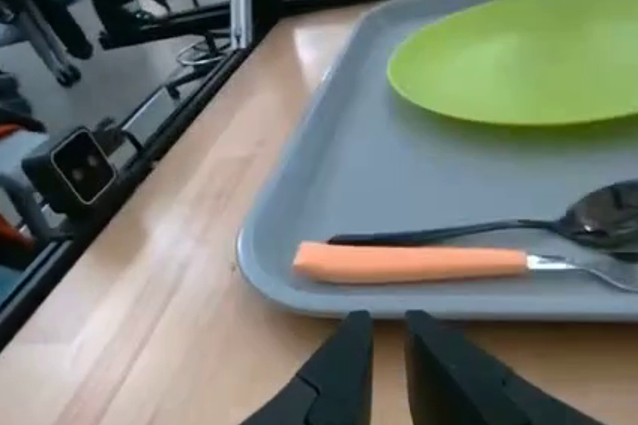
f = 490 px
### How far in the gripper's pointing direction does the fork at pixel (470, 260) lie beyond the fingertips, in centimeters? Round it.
11 cm

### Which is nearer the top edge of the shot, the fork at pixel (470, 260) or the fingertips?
The fork at pixel (470, 260)

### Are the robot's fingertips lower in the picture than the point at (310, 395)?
No

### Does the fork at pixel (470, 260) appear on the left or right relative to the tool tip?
Right

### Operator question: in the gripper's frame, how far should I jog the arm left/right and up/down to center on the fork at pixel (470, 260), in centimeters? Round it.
4 cm right, then 3 cm down

